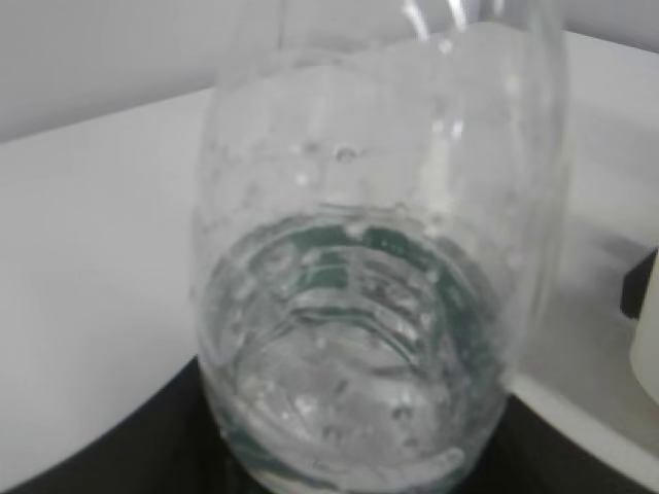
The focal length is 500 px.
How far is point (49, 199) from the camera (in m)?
0.278
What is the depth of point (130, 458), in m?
0.072
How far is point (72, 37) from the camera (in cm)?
34.5
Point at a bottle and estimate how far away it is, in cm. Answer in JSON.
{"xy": [383, 170], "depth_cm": 32.8}
